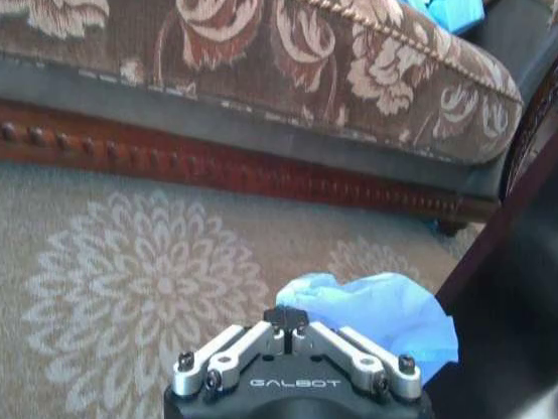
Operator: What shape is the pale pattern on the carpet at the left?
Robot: It is a round flower shape with many layered petals.
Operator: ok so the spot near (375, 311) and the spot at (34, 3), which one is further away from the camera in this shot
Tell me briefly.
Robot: The spot at (34, 3), I'd say.
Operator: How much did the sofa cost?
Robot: Can't tell from the photo.
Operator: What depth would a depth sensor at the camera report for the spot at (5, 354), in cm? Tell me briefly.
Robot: Roughly 45.7 cm.
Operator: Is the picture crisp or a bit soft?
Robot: The picture is a bit soft, with little fine detail.
